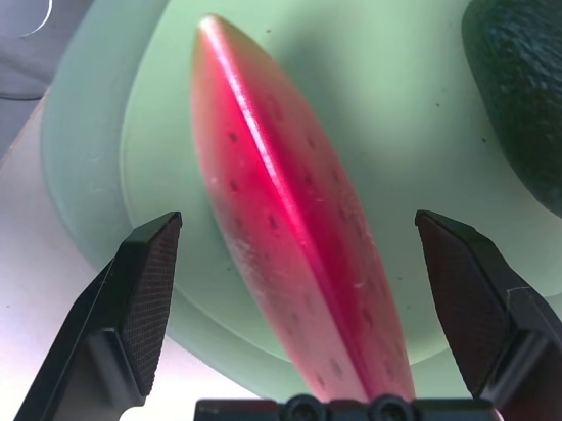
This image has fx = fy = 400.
lens-to-point at (x=271, y=370) distance ... 16.8 cm.
distance from camera to the point at (x=263, y=273) ... 11.4 cm.
camera proximity the watermelon wedge at (x=292, y=252) vs the point at (x=67, y=401) ... The point at (x=67, y=401).
depth of the point at (x=363, y=190) ... 15.1 cm.
measured depth of the point at (x=517, y=77) ... 12.6 cm.
straight-line distance the point at (x=263, y=273) to the watermelon wedge at (x=292, y=252) ... 2.1 cm.
the point at (x=4, y=297) depth ... 15.5 cm.
